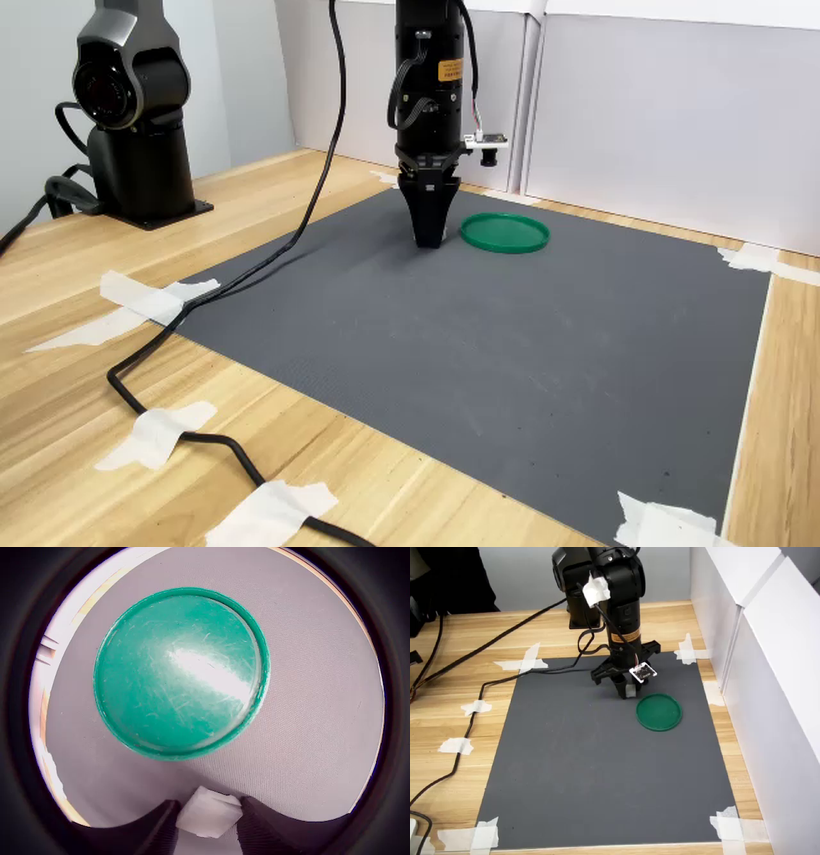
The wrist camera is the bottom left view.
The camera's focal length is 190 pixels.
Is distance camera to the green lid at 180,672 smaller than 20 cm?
yes
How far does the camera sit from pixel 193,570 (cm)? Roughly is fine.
8
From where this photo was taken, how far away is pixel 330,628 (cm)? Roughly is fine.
8
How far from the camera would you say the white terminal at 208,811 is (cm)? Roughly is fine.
7
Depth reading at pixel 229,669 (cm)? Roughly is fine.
8
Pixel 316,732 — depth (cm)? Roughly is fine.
8
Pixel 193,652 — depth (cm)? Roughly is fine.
8
